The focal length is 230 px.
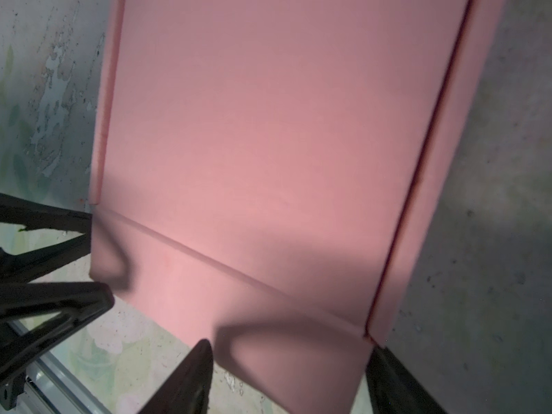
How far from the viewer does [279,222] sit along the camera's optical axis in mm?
79

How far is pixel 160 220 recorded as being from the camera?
102mm

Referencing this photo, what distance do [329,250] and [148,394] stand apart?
0.632ft

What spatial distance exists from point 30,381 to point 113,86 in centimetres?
32.3

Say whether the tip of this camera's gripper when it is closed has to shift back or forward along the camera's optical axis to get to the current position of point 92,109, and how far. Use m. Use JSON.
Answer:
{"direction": "forward", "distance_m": 0.109}

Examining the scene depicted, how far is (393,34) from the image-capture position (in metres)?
0.064

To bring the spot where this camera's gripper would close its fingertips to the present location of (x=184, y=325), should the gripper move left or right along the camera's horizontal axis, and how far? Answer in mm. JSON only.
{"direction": "left", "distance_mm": 42}

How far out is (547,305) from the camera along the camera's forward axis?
0.083m

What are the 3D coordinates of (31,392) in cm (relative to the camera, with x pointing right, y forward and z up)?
(-25.6, 24.7, -18.2)

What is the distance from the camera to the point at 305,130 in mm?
74

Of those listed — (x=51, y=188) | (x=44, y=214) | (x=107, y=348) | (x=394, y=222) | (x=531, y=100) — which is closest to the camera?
(x=394, y=222)

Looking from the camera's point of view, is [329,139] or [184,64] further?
[184,64]

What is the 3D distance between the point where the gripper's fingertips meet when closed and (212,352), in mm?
29

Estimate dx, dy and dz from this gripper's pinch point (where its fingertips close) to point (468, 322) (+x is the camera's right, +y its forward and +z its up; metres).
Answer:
(0.078, 0.001, 0.009)

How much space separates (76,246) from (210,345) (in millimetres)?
111

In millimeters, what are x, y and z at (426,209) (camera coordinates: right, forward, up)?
(42, 64, -1)

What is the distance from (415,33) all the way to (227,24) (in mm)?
61

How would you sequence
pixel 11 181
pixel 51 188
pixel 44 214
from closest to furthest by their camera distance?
pixel 44 214 < pixel 51 188 < pixel 11 181

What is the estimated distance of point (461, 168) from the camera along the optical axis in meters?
0.095

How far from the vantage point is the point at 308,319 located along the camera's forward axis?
78 millimetres

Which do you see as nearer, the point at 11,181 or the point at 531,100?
the point at 531,100

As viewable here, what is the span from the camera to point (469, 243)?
0.093 m

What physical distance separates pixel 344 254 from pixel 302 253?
0.045 ft

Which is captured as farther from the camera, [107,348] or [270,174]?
[107,348]

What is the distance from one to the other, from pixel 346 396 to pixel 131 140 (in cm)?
12.7

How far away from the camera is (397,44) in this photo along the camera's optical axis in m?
0.064

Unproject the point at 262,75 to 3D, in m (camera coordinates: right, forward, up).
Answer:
(-0.004, 0.080, 0.041)
